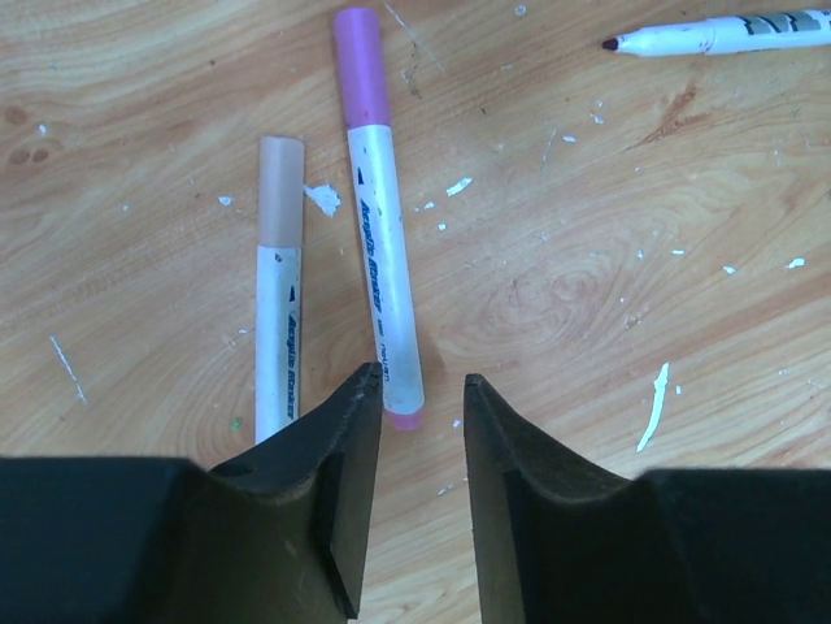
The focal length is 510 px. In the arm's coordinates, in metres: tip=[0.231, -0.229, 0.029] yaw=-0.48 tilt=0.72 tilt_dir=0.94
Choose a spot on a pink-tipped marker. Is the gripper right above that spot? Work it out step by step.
Pink-tipped marker: at (361, 74)
Going straight down, the gripper lands at: (417, 369)
Offset right in the picture ≈ -0.018 m
Offset up in the picture ≈ 0.086 m
Picture right, in the arm's axes = (cos(yaw), sin(yaw)) = (cos(-0.48), sin(-0.48)) = (0.887, -0.462)
Picture up, in the arm's axes = (-sin(yaw), cos(yaw)) = (0.462, 0.887)
Move = offset right · picture right + offset up · picture up = -0.018 · (0.887, -0.462) + 0.086 · (0.462, 0.887) = (0.024, 0.085) m
Goal = tip + move = (0.231, -0.229) + (0.024, 0.085) = (0.255, -0.144) m
Distance to move = √(0.024² + 0.085²) = 0.088 m
Lined up (within 0.02 m)? 0.088 ≥ 0.02, so no
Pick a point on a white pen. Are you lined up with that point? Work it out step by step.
White pen: at (281, 152)
Going straight down, the gripper lands at: (417, 369)
Offset right in the picture ≈ -0.040 m
Offset up in the picture ≈ 0.064 m
Picture right, in the arm's axes = (cos(yaw), sin(yaw)) = (cos(-0.48), sin(-0.48)) = (0.887, -0.462)
Picture up, in the arm's axes = (-sin(yaw), cos(yaw)) = (0.462, 0.887)
Move = offset right · picture right + offset up · picture up = -0.040 · (0.887, -0.462) + 0.064 · (0.462, 0.887) = (-0.006, 0.075) m
Goal = tip + move = (0.231, -0.229) + (-0.006, 0.075) = (0.225, -0.154) m
Distance to move = √((-0.006)² + 0.075²) = 0.075 m
Lined up (within 0.02 m)? 0.075 ≥ 0.02, so no
